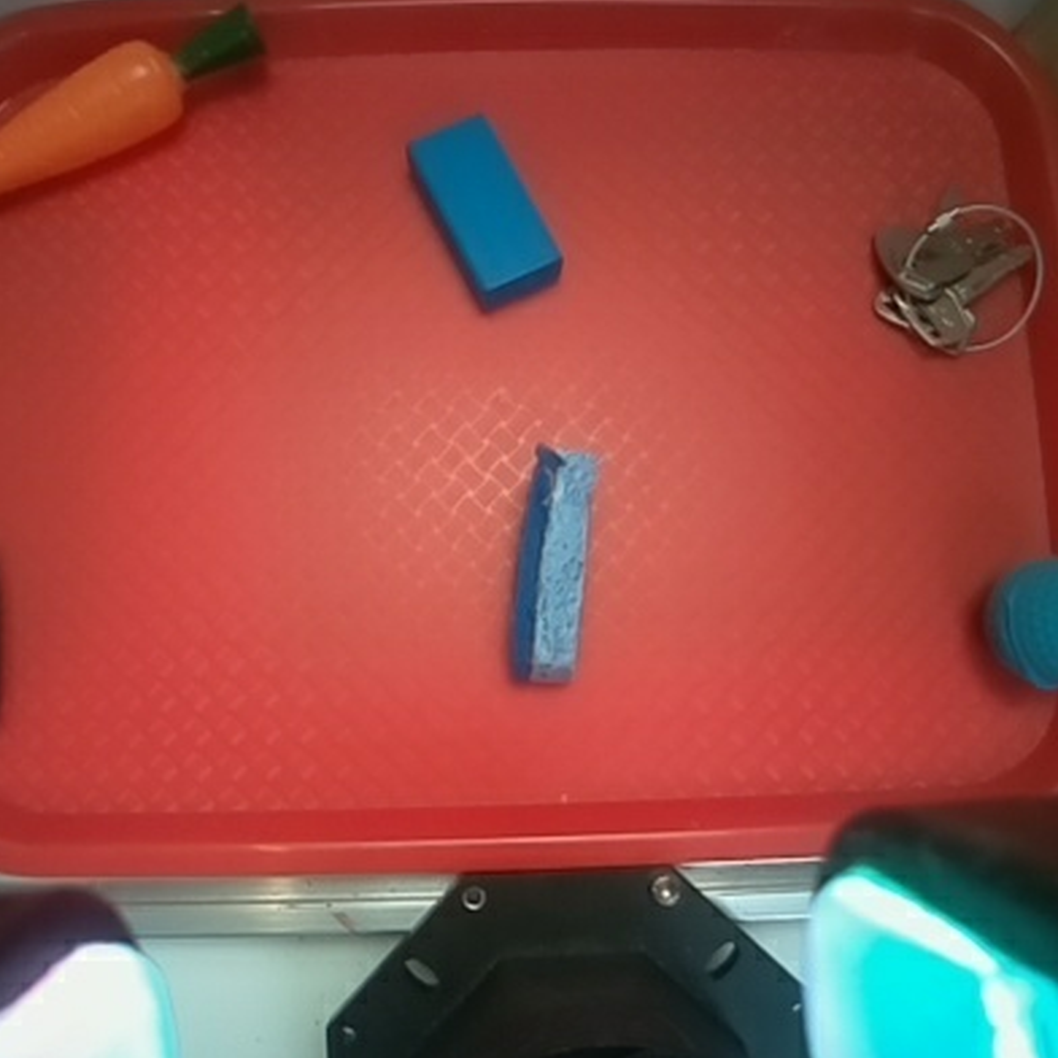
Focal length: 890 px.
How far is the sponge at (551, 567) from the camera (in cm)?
26.5
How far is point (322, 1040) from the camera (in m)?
0.274
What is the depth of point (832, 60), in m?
0.295
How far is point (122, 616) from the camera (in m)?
0.276
